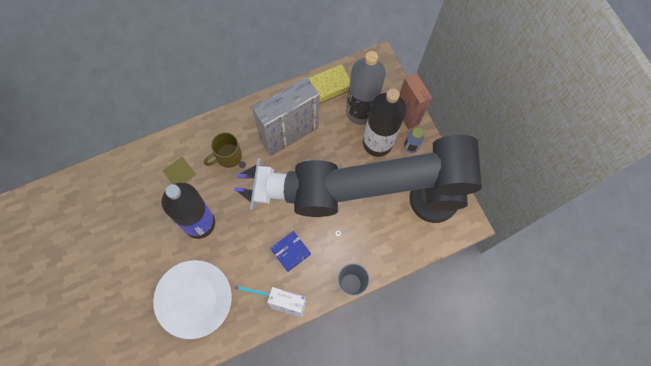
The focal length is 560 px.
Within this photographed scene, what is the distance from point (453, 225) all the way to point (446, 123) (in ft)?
1.925

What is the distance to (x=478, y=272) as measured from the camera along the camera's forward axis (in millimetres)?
2202

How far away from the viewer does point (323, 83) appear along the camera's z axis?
1616 mm

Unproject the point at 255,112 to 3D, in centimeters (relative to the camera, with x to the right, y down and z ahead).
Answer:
(-17.5, -17.5, 138.9)

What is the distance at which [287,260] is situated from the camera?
1.471 meters

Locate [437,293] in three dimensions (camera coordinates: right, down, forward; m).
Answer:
(0.437, 0.434, 2.173)

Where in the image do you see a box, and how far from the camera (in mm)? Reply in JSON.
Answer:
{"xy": [290, 251], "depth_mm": 1478}

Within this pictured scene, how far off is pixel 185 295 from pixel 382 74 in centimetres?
76.8

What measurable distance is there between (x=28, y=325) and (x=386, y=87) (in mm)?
1172

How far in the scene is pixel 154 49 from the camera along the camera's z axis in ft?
8.068

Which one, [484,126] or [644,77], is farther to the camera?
[484,126]

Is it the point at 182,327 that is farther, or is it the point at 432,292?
the point at 432,292

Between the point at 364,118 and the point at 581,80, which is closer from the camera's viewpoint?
the point at 581,80

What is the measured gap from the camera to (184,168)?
61.62 inches

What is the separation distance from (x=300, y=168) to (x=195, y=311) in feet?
1.569

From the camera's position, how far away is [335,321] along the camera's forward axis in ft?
6.991

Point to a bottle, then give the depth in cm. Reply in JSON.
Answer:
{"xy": [364, 87], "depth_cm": 140.0}

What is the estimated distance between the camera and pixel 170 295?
4.774 ft

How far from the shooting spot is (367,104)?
1489 mm

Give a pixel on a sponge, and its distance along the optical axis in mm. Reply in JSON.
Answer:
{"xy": [330, 83], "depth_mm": 1618}
